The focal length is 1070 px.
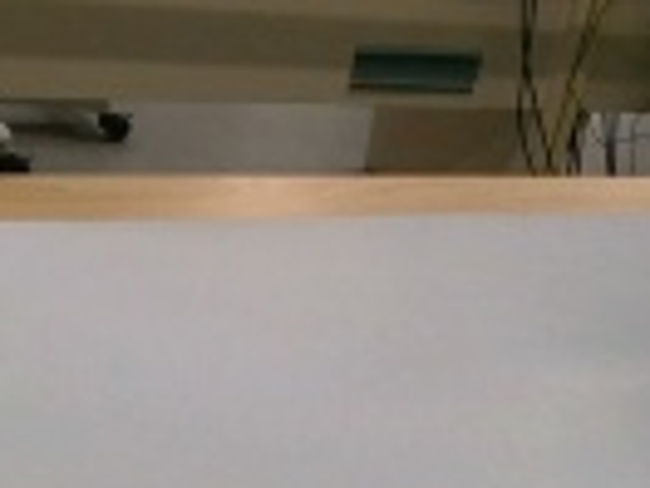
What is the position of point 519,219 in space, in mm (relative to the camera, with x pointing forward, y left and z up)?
(485, -84, 10)

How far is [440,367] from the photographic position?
0.349 metres

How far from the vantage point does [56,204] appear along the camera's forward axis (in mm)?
465

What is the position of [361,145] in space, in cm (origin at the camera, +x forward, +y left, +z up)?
(234.7, -7.3, 20.6)

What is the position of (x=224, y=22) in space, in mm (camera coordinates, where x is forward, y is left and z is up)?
(1509, 143, 303)

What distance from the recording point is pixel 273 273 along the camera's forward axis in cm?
39.1

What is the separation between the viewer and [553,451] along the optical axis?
1.037 ft

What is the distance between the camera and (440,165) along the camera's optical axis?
6.474 ft

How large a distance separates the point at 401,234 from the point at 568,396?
0.403ft

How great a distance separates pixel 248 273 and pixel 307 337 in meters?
0.047

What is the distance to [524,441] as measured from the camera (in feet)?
1.046

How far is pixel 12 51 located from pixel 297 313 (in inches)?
45.19

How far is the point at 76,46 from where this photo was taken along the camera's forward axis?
4.729ft

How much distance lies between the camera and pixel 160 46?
1488mm

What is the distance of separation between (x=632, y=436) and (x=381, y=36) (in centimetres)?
132.3

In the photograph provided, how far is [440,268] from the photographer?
0.423 m

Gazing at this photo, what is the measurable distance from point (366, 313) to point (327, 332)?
23 mm
